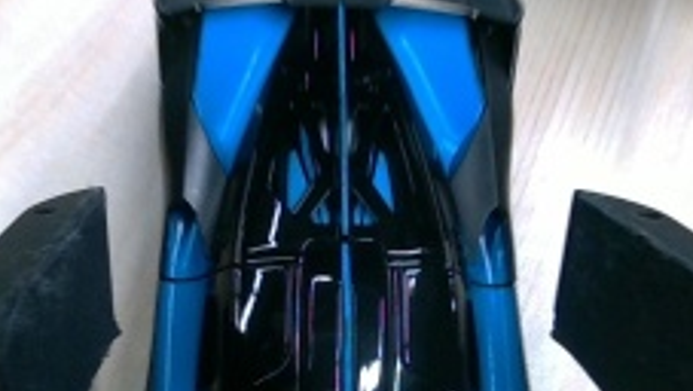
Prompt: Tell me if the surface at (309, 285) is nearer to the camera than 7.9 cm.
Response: Nope

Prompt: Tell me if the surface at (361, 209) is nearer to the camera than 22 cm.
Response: Yep

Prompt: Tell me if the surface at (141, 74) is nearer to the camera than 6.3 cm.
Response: Nope

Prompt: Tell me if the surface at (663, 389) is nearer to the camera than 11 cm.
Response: Yep

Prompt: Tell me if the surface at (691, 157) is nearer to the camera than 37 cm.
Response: Yep

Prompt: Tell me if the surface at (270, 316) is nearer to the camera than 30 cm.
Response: Yep

